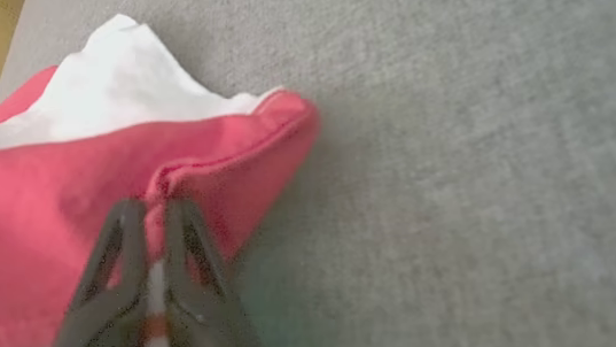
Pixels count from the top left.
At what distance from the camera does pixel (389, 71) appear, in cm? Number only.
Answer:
12.7
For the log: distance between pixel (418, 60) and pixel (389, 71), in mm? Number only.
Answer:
6
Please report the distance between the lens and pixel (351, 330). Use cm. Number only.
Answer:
10.6
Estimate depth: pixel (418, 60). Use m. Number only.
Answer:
0.124
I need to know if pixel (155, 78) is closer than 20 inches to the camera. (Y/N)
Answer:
Y
